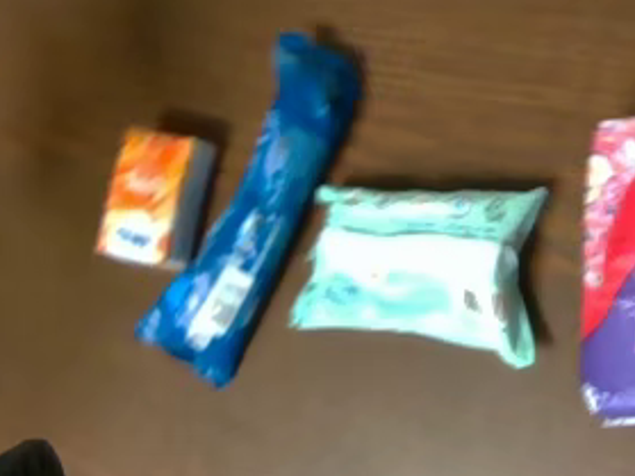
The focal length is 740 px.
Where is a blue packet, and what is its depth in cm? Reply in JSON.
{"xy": [201, 319], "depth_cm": 38.9}
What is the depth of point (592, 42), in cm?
37.6
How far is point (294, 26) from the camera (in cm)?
44.4
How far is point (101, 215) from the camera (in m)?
0.47
